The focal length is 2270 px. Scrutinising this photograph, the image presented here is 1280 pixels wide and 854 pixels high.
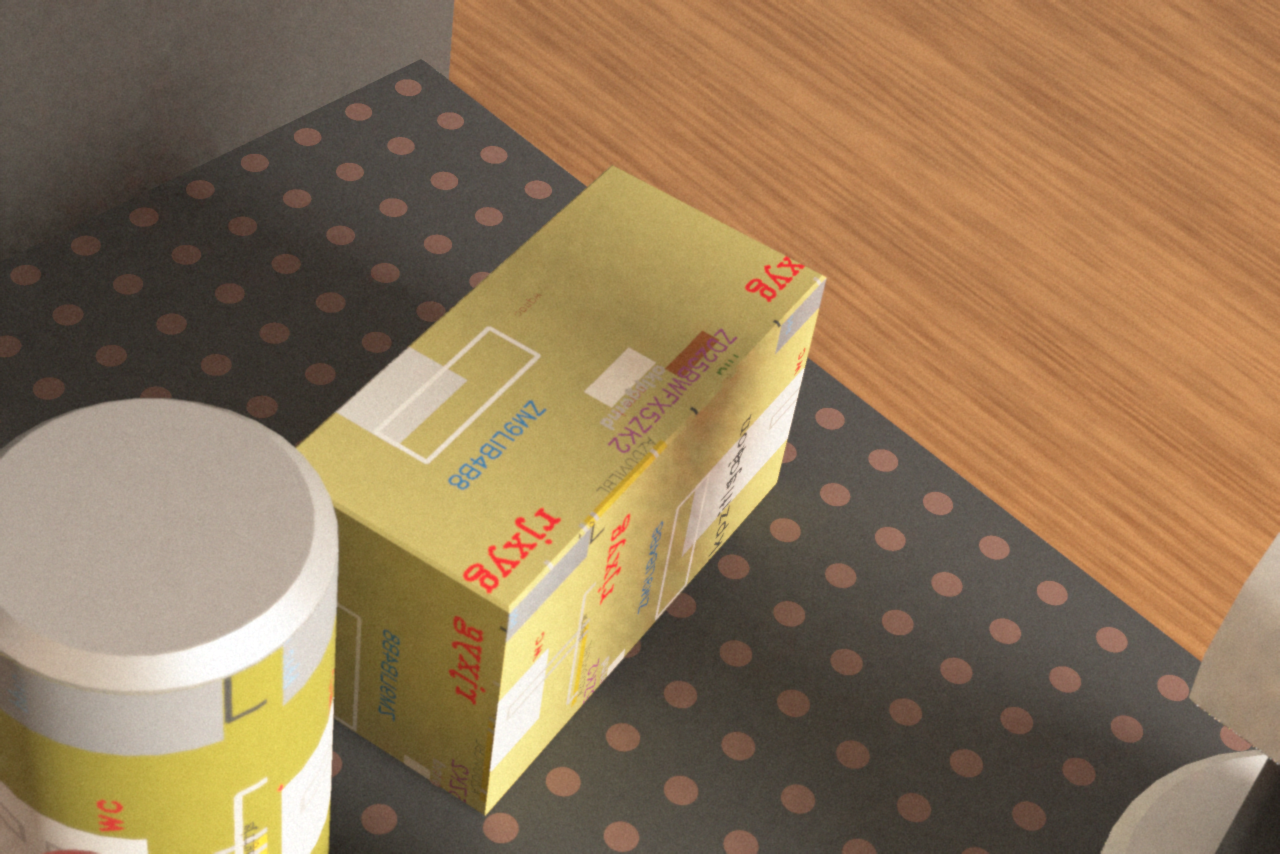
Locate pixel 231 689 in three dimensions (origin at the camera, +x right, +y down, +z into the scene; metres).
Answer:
(-0.068, 0.044, 0.379)

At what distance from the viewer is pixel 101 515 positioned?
390 mm

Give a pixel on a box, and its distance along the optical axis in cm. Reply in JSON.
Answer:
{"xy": [553, 474], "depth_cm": 47.4}

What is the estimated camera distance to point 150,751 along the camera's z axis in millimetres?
383

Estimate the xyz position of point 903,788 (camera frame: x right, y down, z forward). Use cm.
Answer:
(6.0, 8.3, 51.9)

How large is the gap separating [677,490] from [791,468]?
0.273ft

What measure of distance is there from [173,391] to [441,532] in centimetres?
14.4

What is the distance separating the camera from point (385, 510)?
461 mm

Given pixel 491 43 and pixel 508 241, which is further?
pixel 491 43

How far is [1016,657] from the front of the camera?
0.550m

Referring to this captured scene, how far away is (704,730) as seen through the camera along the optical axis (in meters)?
0.524

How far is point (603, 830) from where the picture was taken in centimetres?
50.2

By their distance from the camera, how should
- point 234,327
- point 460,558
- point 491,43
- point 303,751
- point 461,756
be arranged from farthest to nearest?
point 491,43
point 234,327
point 461,756
point 460,558
point 303,751

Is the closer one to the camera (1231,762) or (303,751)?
(303,751)

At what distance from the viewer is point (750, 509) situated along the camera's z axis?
1.867 feet

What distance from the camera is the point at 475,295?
0.507 meters

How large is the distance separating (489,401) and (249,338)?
12.9cm

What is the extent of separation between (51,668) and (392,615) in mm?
112
